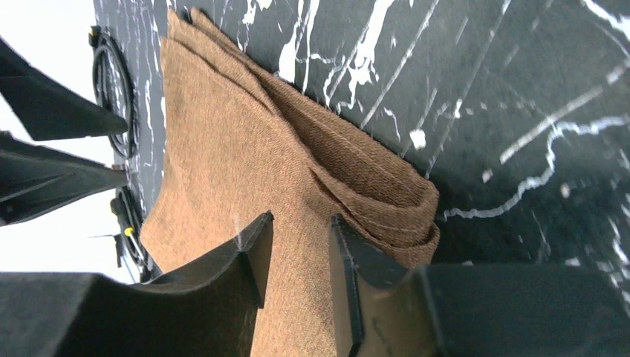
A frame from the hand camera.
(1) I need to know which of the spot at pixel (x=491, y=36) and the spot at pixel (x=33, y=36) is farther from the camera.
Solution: spot at pixel (x=33, y=36)
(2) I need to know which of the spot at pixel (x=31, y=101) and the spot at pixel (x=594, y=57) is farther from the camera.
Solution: spot at pixel (x=31, y=101)
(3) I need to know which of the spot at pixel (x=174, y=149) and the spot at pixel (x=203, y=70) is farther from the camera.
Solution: spot at pixel (x=174, y=149)
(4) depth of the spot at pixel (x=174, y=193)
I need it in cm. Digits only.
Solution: 30.6
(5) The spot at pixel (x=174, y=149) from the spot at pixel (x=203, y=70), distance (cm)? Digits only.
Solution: 9.5
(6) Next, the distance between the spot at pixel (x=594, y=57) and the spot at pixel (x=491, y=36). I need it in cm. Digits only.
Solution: 2.5
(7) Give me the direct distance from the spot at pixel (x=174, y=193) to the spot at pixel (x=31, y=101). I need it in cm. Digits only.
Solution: 13.0
